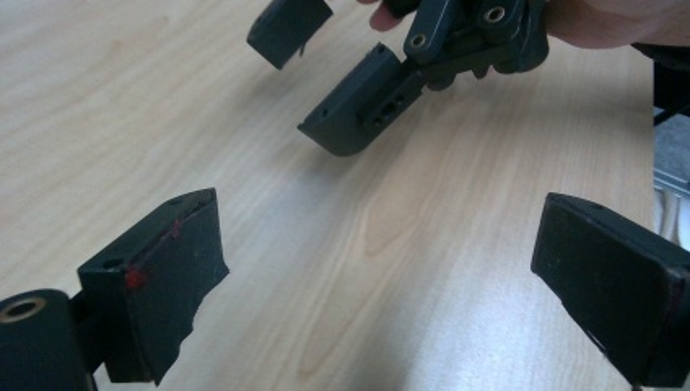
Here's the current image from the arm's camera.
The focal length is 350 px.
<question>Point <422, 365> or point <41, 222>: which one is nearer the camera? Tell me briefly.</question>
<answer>The nearer one is point <422, 365>.</answer>
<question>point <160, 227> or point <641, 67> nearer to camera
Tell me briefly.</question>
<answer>Going with point <160, 227>.</answer>
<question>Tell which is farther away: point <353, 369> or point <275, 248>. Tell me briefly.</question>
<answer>That's point <275, 248>.</answer>
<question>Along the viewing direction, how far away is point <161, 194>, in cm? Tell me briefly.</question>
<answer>Looks like 17.6 centimetres.</answer>
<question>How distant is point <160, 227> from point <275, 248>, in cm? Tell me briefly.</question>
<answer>Around 9.6 centimetres, point to point.</answer>
